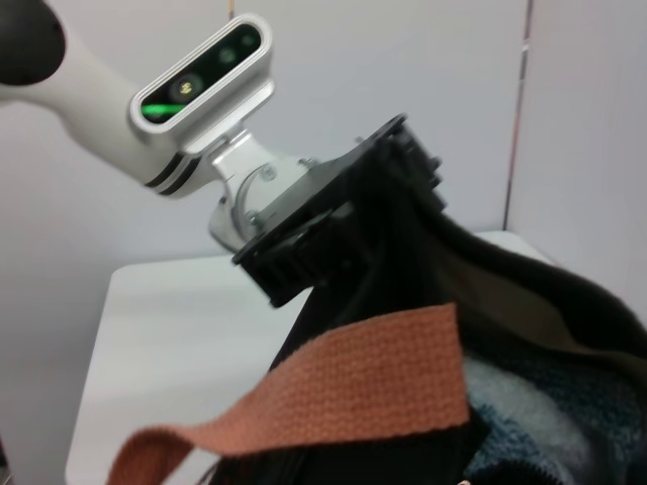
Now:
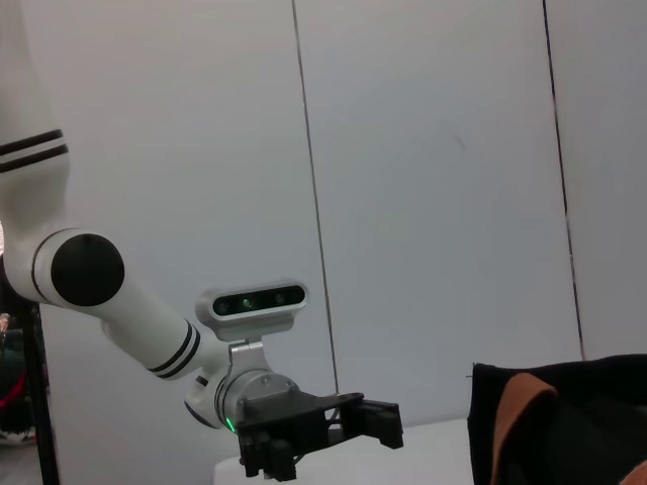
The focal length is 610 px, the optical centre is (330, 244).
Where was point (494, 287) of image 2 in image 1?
[430, 109]
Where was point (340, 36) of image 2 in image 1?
out of view
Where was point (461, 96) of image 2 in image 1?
out of view
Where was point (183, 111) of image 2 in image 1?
out of view
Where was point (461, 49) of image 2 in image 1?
out of view
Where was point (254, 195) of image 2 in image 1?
out of view
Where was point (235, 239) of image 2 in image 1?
[127, 27]
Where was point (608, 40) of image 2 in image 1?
out of view
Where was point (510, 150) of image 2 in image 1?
out of view
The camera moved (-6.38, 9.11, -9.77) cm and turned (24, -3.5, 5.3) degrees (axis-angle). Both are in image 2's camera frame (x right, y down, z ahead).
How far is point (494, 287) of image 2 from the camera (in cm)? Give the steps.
Same point in image 1: (430, 109)
Lens distortion: small
Corrected for the turn = (430, 109) rotated by (-24, 3.5, -5.3) degrees = (467, 357)
Disparity in y = 357 − 287 = 70 px
Pixels from centre = 357 − 244 = 113 px
Depth = (focal length × move down − pixels from centre × move ahead) / disparity = (610 × 9.11 − 113 × (-9.77)) / 70 = (5557.1 − (-1104.01)) / 70 = 6661.11 / 70 = 95.2 cm
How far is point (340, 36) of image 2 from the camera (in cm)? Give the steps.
Same point in image 1: out of view, so can't triangulate
Estimated depth ≈ 89.7 cm
